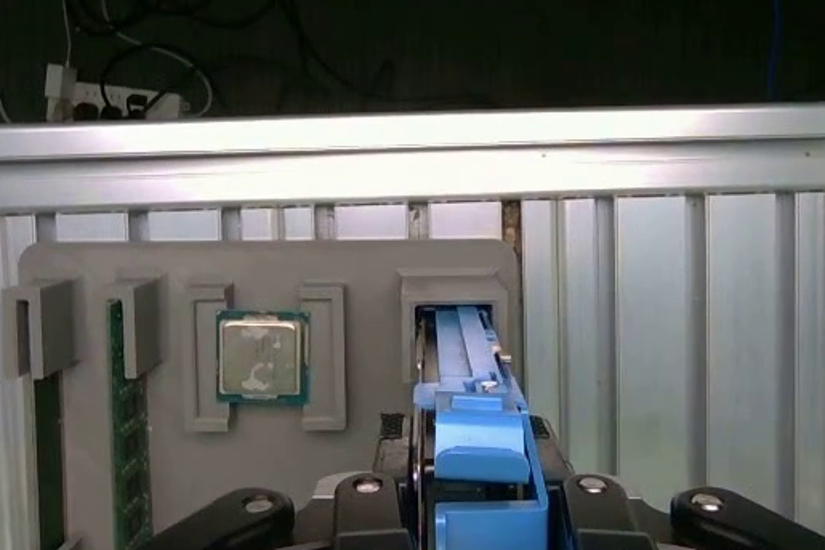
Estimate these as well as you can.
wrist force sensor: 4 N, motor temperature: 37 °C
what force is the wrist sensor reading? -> 4 newtons
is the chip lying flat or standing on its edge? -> it's lying flat with its metal lid facing up.
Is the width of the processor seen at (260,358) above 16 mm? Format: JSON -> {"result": true}
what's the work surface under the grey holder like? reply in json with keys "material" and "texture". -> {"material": "silvery metal", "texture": "grooved"}
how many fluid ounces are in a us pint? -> there are 16 us fluid ounces in a us pint.
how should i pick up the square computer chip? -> hold it gently by its edges and avoid touching the contacts underneath.
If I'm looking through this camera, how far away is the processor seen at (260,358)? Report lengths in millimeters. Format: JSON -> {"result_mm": 252}
